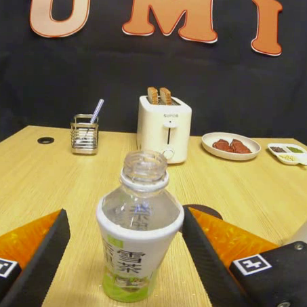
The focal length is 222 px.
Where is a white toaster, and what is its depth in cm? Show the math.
Location: (165, 129)
Endpoints: (137, 123), (189, 128)
Size in the image = √((189 − 137)² + (128 − 123)²) = 52 px
True size ≈ 12.9 cm
Depth = focal length × true size ÷ size in the image = 222 × 12.9 ÷ 52 = 55.1 cm
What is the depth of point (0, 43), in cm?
77.2
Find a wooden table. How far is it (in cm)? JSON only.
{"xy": [12, 187], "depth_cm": 40.4}
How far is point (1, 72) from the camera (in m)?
0.809
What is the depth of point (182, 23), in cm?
72.3
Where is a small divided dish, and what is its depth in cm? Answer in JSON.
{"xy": [292, 154], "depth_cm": 58.1}
